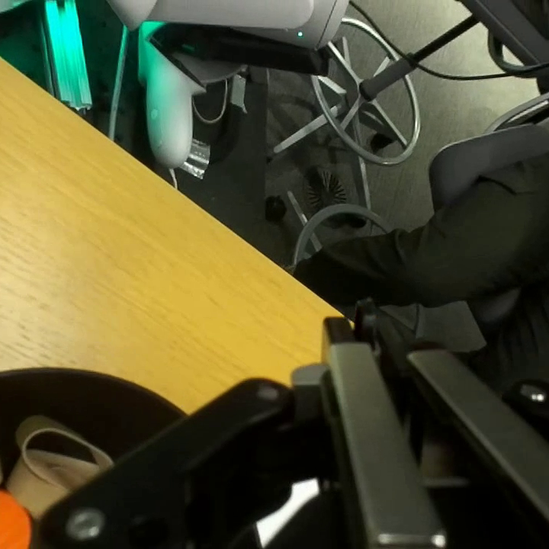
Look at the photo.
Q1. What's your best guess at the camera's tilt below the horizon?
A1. 49 degrees

